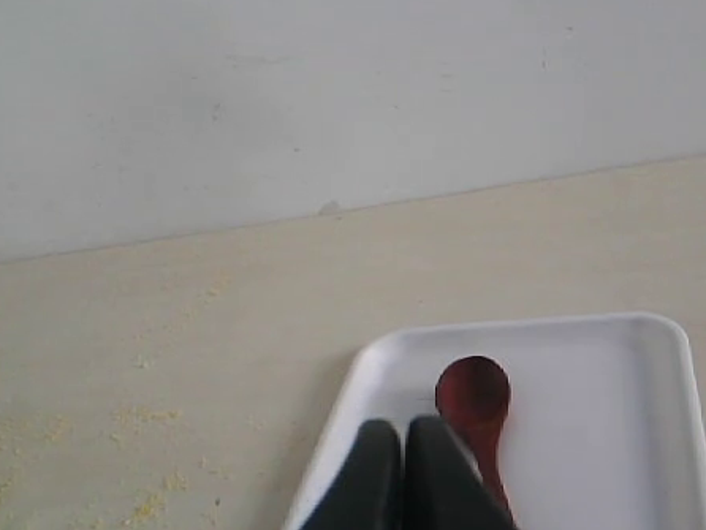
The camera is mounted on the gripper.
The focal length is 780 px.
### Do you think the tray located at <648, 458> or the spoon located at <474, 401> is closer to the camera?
tray

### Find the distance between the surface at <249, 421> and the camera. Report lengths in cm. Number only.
48.1

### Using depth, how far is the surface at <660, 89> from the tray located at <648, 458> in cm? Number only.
33.7

